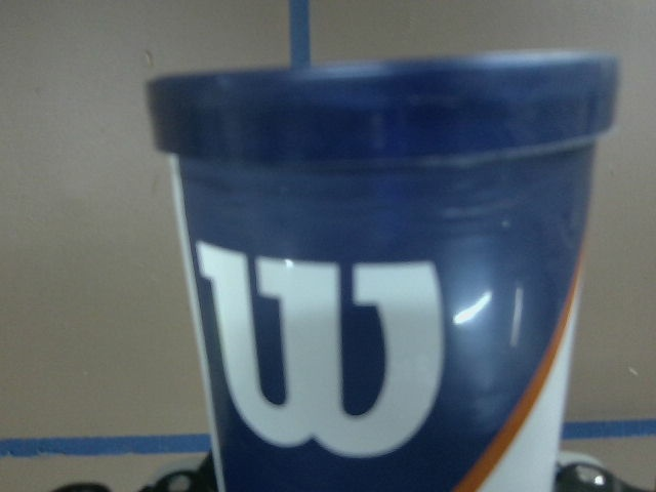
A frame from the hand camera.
### Distance of the point at (x=10, y=54) from the lens (centimeters)?
22.2

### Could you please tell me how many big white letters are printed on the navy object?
There is one big white letter on it.

### What is the distance between the camera and the point at (x=327, y=326) (centimeters)?
21.6

### Let me know the depth of the point at (x=262, y=249). Report lengths in centimeters.
22.0

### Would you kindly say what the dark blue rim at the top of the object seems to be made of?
It seems to be made of plastic.

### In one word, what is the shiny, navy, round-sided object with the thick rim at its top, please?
Can

### Measure how far the point at (x=388, y=414) and the can at (x=390, y=308) are from each other. Report lengths in centimeters.
4.7

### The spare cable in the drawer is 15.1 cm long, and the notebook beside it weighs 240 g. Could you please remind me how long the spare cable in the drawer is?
It is 15.1 cm long.

